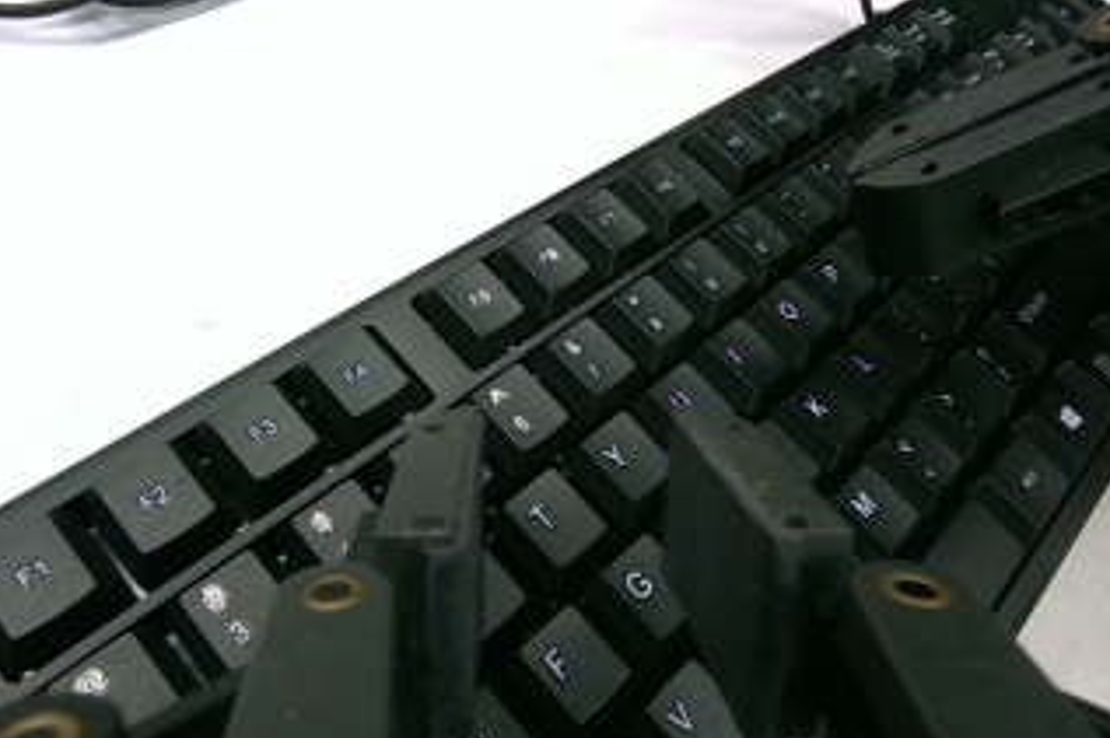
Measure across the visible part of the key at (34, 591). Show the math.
Real span ~ 1.7 cm
Edge pixels: (4, 541), (67, 646)
Span in the image = sqrt((67 - 4)**2 + (646 - 541)**2) = 122 px
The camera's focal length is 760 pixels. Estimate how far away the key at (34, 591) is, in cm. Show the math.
Distance = focal length * real span / span in the image = 760 * 1.7 / 122 = 10.6 cm
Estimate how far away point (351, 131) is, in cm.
19.3
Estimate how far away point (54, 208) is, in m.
0.163
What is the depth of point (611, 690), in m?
0.116
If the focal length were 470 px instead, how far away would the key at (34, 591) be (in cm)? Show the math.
Distance = focal length * real span / span in the image = 470 * 1.7 / 122 = 6.5 cm
